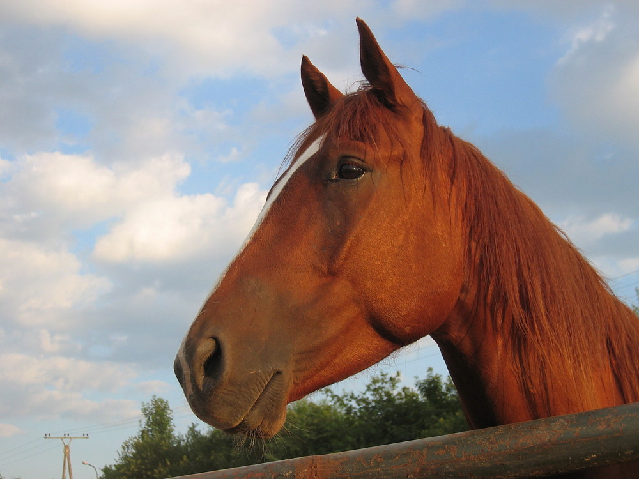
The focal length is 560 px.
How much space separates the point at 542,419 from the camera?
1732mm

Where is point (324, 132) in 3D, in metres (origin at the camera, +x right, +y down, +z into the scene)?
(0.03, -0.50, 2.59)

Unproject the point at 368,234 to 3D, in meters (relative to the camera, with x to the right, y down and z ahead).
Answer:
(0.20, -0.02, 2.33)

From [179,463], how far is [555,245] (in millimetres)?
16173

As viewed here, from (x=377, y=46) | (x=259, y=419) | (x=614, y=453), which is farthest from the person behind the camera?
(x=377, y=46)

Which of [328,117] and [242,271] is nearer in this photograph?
[242,271]

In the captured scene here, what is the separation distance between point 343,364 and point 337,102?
1.28 m

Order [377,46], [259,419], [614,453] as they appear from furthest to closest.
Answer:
[377,46], [259,419], [614,453]

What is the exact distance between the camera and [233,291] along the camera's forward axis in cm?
220

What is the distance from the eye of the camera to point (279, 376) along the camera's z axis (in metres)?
2.13

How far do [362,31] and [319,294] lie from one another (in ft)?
4.01

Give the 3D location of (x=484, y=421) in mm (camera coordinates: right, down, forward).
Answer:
(714, 789, 2424)

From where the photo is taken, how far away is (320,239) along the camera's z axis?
2.31 meters

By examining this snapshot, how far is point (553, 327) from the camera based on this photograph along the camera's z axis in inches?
91.9

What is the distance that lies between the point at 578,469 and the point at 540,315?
0.82 metres

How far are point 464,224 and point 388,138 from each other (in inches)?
20.6

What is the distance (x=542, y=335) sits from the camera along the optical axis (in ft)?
7.61

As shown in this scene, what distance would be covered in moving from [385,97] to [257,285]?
112 centimetres

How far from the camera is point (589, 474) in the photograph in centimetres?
211

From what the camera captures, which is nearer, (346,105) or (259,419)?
(259,419)

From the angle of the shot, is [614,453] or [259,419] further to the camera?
[259,419]

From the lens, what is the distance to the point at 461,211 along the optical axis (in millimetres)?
2543

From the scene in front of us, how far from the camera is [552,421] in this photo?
5.56ft
